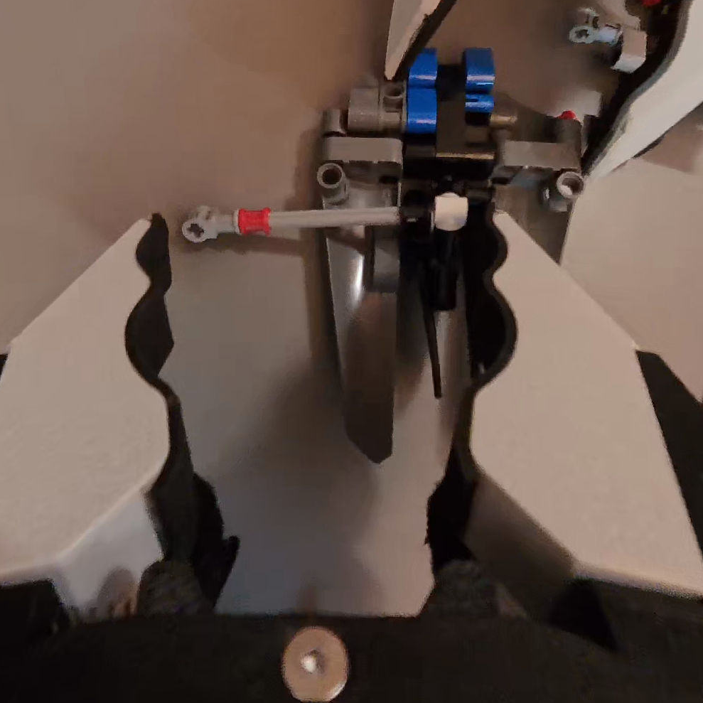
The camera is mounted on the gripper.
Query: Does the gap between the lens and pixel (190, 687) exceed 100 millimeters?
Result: No
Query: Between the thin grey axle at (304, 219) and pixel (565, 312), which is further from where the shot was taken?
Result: thin grey axle at (304, 219)
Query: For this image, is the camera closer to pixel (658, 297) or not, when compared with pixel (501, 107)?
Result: No
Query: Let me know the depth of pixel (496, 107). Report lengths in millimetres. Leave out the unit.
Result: 160
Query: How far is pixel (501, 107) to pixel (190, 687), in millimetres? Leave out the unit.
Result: 158
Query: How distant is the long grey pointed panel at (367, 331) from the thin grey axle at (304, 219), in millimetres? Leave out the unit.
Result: 36
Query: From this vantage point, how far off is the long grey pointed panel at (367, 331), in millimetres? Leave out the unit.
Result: 162
